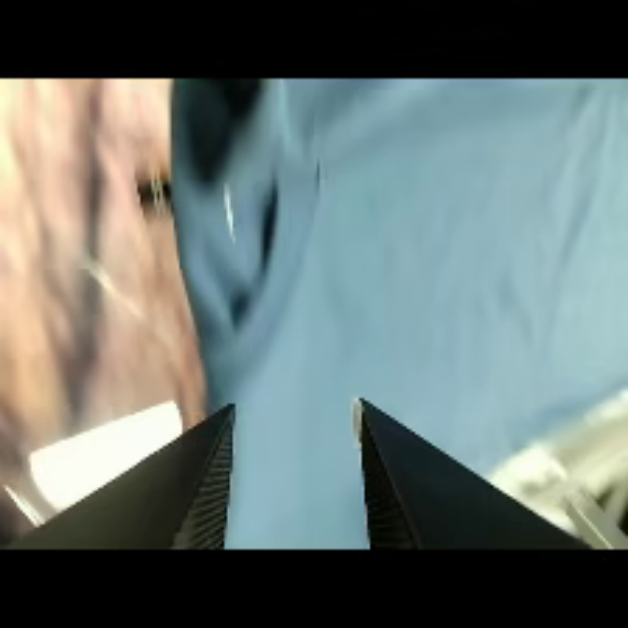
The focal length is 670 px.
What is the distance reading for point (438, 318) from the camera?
0.40m

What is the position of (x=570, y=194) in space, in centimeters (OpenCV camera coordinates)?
(17.3, -8.2, 42.2)

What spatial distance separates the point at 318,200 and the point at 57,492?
16.8 cm

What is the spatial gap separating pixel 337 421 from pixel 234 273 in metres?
0.13

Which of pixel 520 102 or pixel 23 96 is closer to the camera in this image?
pixel 23 96

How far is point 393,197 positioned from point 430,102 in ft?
0.15

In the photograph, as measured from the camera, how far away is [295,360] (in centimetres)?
33.8

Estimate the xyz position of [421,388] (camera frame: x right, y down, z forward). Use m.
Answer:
(0.080, 0.039, 0.421)

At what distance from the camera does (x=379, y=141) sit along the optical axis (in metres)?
0.31

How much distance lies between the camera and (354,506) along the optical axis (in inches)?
17.01

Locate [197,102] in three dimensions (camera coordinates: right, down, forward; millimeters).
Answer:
(-35, -81, 245)

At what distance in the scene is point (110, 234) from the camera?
0.808 ft

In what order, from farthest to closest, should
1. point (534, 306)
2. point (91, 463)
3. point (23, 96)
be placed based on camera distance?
point (534, 306), point (91, 463), point (23, 96)

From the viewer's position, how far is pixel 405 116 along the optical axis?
310 mm

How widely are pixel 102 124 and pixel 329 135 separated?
10.1cm

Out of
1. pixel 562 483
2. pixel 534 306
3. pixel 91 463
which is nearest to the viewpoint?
pixel 91 463

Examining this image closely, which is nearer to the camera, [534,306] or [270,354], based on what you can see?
[270,354]

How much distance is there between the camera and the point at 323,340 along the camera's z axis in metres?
0.34

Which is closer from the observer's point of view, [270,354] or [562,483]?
[270,354]

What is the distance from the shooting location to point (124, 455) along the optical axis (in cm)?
29.7

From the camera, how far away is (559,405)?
0.56 metres

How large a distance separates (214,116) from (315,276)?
0.317 ft

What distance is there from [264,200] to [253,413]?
0.11 m
